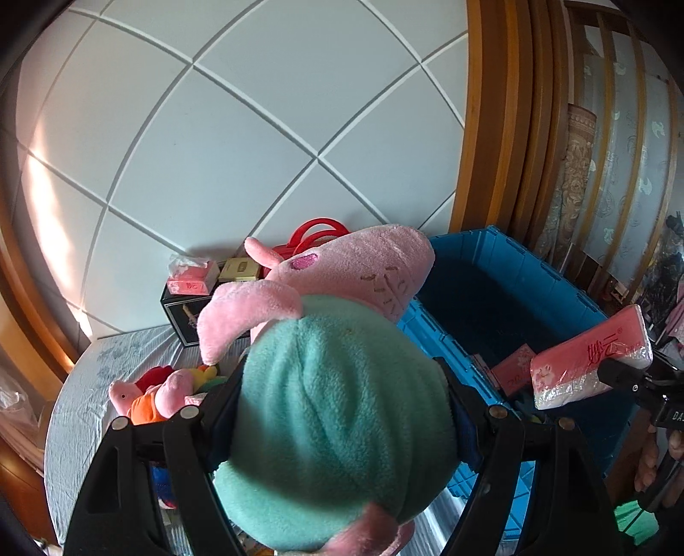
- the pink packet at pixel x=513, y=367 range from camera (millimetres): 513
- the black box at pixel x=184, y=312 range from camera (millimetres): 598
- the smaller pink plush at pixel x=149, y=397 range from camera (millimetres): 393
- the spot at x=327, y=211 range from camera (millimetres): 725
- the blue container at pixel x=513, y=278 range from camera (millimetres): 572
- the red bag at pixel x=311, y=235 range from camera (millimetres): 574
